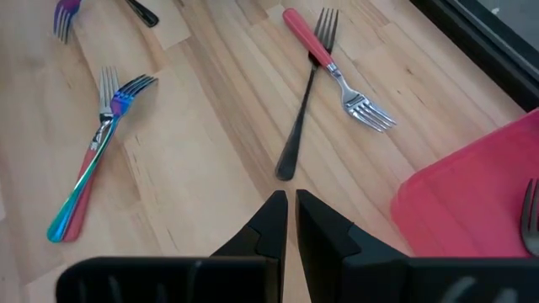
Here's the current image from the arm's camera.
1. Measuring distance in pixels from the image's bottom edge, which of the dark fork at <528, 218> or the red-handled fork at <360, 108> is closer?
the dark fork
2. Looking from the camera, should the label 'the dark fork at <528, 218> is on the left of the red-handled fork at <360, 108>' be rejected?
yes
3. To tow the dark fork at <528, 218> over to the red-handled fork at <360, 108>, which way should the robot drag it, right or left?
left
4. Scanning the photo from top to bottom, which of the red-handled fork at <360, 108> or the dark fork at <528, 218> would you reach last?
the dark fork
